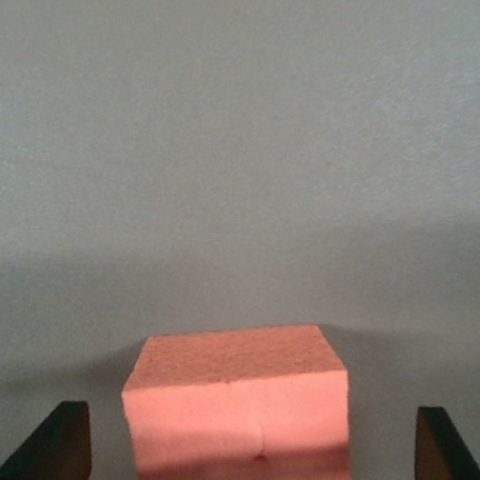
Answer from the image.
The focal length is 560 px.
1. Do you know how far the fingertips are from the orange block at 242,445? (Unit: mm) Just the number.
24
